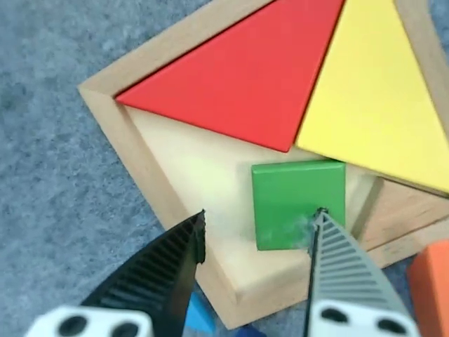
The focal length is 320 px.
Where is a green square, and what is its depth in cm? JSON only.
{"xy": [289, 189], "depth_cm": 11.9}
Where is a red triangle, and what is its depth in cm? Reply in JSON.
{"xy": [242, 86], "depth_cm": 11.2}
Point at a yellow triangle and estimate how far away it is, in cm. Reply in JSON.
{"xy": [372, 119], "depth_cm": 11.0}
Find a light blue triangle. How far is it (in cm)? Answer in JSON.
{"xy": [198, 319], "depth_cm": 13.6}
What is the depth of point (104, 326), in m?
0.071
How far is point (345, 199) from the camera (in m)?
0.126
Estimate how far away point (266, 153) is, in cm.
12.4
